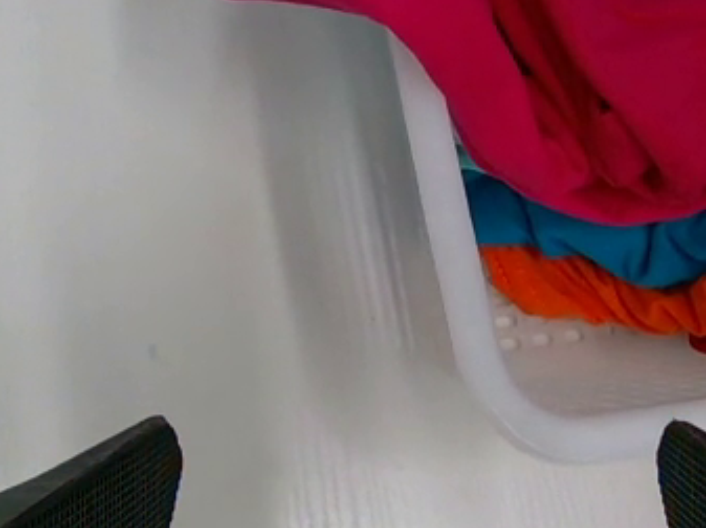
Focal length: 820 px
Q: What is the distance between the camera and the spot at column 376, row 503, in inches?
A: The camera is 12.2 in from the spot at column 376, row 503.
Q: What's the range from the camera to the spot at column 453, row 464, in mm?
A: I'd estimate 320 mm.
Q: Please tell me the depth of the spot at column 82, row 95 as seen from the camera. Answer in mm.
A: Close to 325 mm.
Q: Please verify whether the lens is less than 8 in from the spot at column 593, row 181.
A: No
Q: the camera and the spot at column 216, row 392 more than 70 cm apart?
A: No
